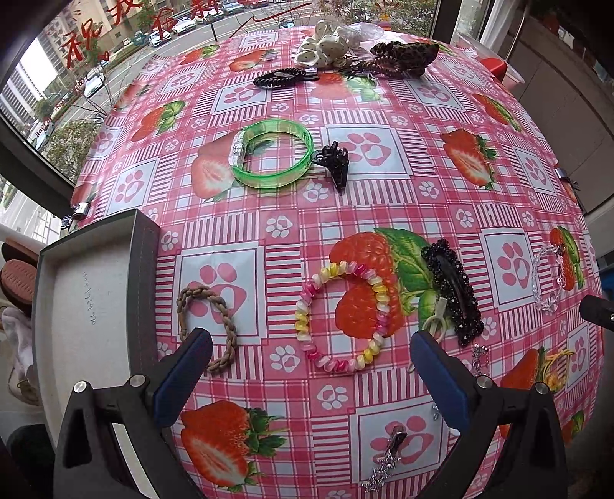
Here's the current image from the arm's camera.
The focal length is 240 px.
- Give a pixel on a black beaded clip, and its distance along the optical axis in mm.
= 453,292, 147 mm
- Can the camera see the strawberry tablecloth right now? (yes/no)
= yes
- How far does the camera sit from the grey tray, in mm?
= 153
